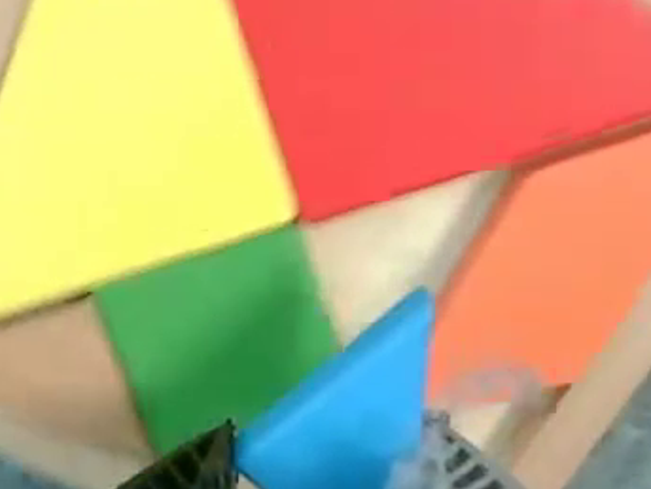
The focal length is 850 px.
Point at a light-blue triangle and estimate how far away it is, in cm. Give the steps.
Position in the image: (326, 446)
Edges: (248, 428), (417, 447)
Size in the image = √((417 - 248)² + (447 - 428)²) = 170 px
True size ≈ 2.3 cm
Depth = focal length × true size / size in the image = 850 × 2.3 / 170 = 11.5 cm
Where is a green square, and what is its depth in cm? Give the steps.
Position in the image: (220, 330)
Edges: (125, 371), (322, 305)
Size in the image = √((322 - 125)² + (371 - 305)²) = 208 px
True size ≈ 3.6 cm
Depth = focal length × true size / size in the image = 850 × 3.6 / 208 = 14.7 cm
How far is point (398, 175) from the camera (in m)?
0.129
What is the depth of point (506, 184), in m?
0.131
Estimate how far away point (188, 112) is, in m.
0.129
